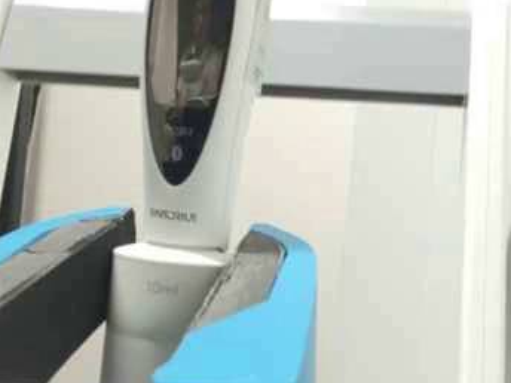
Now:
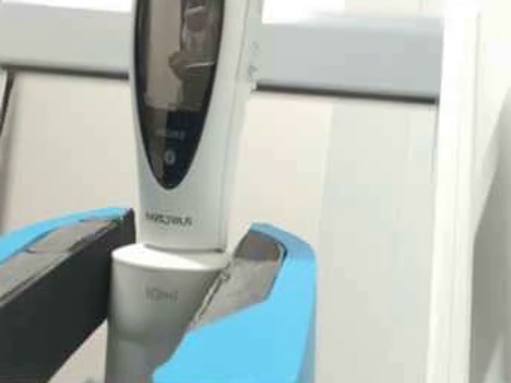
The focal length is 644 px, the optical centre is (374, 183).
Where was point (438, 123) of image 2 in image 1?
[467, 122]
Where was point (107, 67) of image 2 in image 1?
[119, 70]
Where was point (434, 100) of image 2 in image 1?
[462, 98]
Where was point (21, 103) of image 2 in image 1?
[48, 107]
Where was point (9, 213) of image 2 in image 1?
[39, 214]
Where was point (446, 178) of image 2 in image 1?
[476, 182]
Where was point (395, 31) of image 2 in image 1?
[420, 26]
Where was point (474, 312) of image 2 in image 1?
[508, 321]
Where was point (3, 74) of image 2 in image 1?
[17, 80]
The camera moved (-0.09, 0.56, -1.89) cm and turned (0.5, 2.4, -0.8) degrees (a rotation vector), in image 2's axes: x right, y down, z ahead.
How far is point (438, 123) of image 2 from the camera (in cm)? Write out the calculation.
Match in image 1: (467, 122)
Lens distortion: small
Corrected for the turn = (467, 122) rotated by (-0.5, -2.4, 0.8) degrees = (440, 129)
Shift in y = 129 − 123 = 6 px, too small to triangulate
Depth ≈ 34.9 cm
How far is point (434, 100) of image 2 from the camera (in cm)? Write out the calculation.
Match in image 1: (462, 98)
Lens distortion: small
Corrected for the turn = (462, 98) rotated by (-0.5, -2.4, 0.8) degrees = (436, 105)
Shift in y = 105 − 100 = 5 px, too small to triangulate
Depth ≈ 35.7 cm
